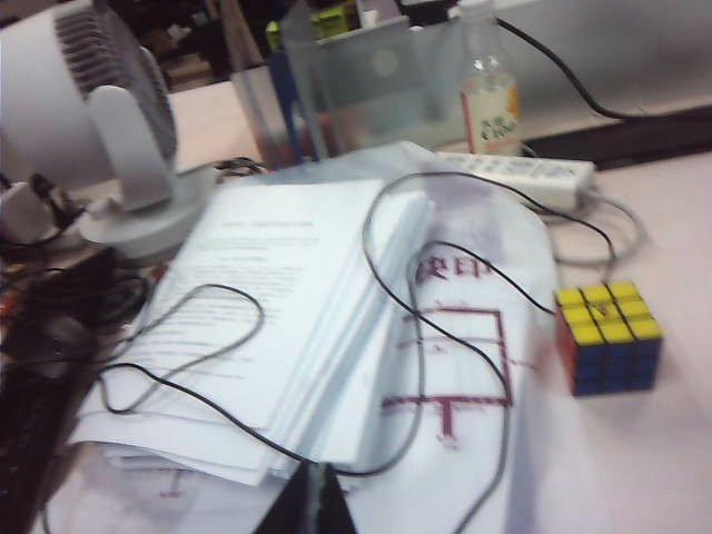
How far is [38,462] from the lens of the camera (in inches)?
15.86

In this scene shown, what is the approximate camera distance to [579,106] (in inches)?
27.99

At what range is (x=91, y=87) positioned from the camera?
0.533 m

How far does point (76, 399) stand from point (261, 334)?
0.192 m

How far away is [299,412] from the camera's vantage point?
0.331 metres

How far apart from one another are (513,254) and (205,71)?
150.06 inches

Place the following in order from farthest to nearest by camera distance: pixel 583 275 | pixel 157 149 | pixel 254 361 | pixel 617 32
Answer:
pixel 617 32, pixel 157 149, pixel 583 275, pixel 254 361

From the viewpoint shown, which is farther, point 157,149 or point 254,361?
point 157,149

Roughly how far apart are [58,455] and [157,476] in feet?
0.353

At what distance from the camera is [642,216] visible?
52.4cm

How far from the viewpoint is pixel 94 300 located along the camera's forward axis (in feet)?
1.787

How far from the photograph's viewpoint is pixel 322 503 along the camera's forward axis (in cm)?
8.4

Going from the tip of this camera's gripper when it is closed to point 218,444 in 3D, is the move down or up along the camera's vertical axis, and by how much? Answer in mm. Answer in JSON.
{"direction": "down", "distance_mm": 75}

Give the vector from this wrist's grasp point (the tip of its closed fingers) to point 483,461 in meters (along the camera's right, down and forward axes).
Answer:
(0.086, 0.088, 0.237)

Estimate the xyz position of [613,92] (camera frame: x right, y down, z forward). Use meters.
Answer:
(0.342, -0.242, 0.700)

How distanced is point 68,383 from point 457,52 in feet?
1.929

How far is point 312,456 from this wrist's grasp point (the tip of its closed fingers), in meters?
0.236

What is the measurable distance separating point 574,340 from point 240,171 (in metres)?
0.541

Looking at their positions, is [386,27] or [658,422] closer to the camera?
[658,422]

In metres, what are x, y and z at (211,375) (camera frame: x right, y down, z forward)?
(-0.113, 0.079, 0.373)

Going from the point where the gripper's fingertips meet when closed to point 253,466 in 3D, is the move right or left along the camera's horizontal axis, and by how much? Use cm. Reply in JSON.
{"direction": "left", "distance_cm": 5.9}

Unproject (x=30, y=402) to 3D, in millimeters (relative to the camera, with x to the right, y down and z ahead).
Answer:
(-298, 119, 451)

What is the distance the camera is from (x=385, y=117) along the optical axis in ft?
2.388

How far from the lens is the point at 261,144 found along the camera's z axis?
67.5cm

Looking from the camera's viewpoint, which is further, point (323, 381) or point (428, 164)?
point (428, 164)

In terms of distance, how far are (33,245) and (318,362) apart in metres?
0.592

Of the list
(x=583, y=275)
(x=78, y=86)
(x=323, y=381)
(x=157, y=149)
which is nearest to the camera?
(x=323, y=381)
